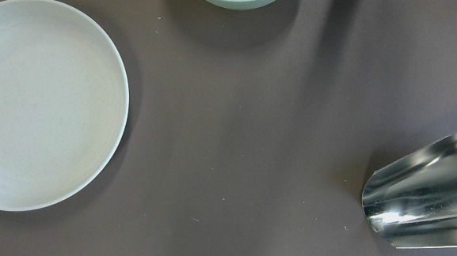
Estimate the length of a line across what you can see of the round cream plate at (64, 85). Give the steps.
Real span ≈ 18.4 cm
Edges: (64, 4), (64, 199)
Span in the image = 199 - 4 = 195 px
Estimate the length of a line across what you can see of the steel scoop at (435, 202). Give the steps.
Real span ≈ 9.2 cm
Edges: (433, 143), (438, 247)
Span in the image = sqrt((438 - 433)^2 + (247 - 143)^2) = 104 px
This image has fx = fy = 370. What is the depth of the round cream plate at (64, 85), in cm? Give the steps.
Distance = focal length * real span / span in the image = 370 * 18.4 / 195 = 34.9 cm
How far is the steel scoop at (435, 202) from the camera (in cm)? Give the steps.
Distance = focal length * real span / span in the image = 370 * 9.2 / 104 = 32.7 cm
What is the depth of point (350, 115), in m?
0.348
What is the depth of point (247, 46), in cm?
35.9
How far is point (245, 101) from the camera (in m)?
0.354
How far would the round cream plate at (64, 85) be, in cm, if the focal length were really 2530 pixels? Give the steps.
Distance = focal length * real span / span in the image = 2530 * 18.4 / 195 = 238.7 cm
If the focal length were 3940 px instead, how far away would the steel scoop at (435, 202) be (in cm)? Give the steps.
Distance = focal length * real span / span in the image = 3940 * 9.2 / 104 = 348.5 cm
